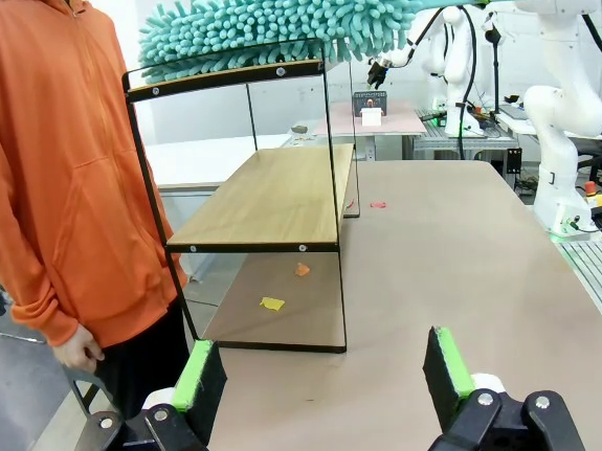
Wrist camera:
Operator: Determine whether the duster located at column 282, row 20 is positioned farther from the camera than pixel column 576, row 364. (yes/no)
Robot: No
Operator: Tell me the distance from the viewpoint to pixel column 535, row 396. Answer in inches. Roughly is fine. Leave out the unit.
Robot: 3
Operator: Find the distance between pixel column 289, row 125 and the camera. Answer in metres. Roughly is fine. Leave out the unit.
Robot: 3.67
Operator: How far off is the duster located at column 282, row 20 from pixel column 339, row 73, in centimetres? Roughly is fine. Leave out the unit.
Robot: 339
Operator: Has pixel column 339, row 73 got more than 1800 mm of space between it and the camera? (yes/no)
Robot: Yes
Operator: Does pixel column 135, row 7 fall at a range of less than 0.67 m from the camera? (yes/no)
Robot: No
